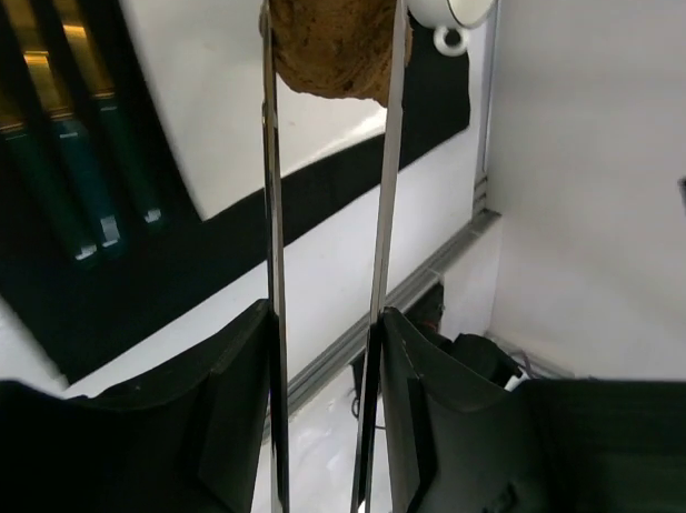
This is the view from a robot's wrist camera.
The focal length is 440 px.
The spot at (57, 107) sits 21.4 cm from the camera.
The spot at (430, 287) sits 61.0 cm from the camera.
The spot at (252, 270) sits 36.3 cm from the camera.
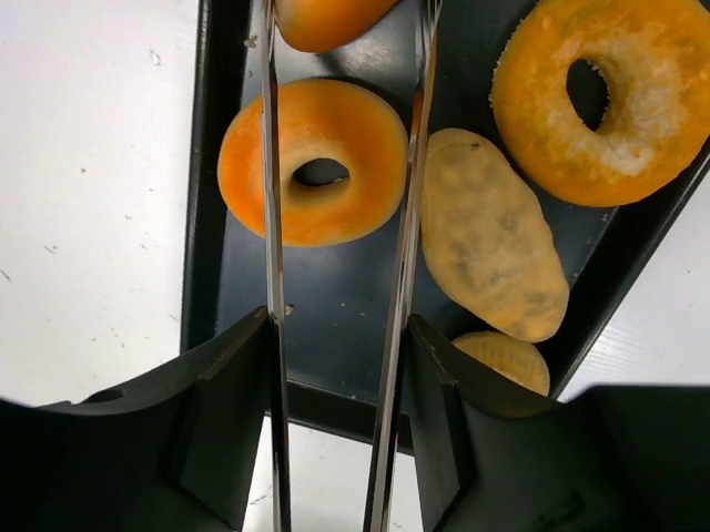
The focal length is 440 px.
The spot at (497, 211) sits 19.9 cm from the camera.
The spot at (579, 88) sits 19.7 cm from the camera.
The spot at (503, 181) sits 19.3 cm from the camera.
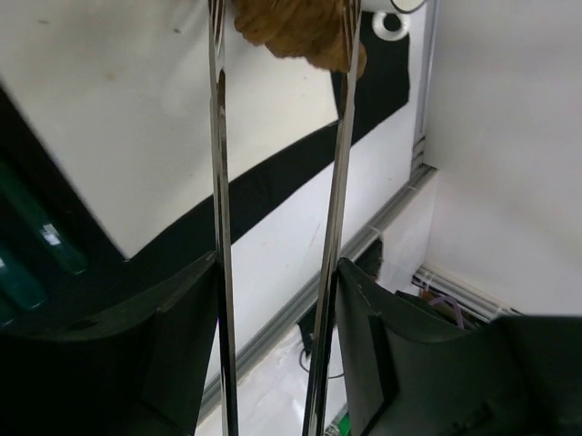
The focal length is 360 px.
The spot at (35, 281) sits 19.6 cm from the camera.
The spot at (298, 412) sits 64.7 cm from the camera.
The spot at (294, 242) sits 40.4 cm from the camera.
